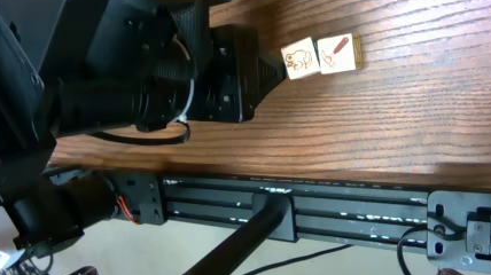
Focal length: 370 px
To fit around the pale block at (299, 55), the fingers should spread 3.0 centimetres.
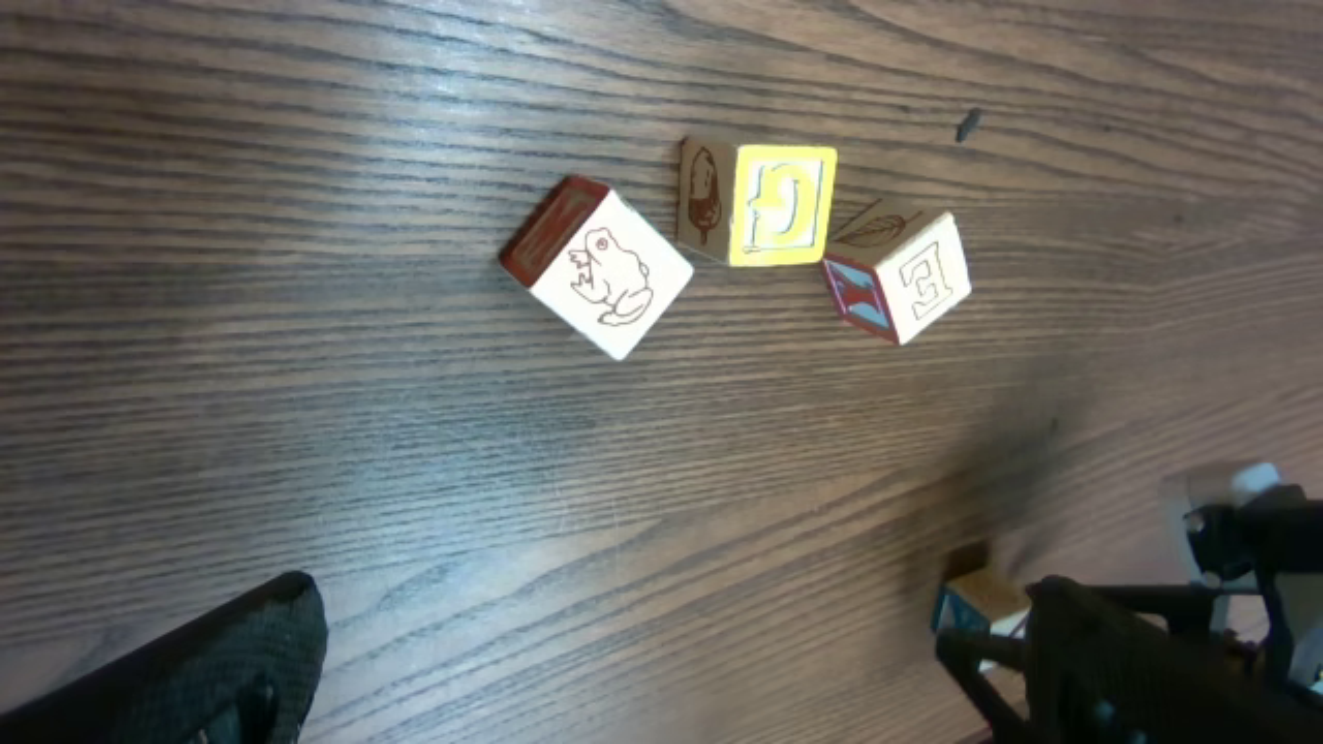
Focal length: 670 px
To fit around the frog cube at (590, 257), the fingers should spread 2.9 centimetres.
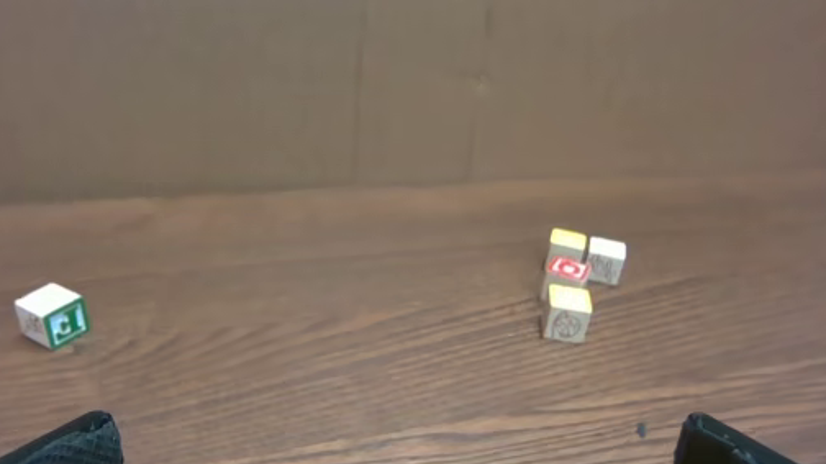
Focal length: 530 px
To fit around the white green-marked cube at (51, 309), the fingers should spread 4.5 centimetres.
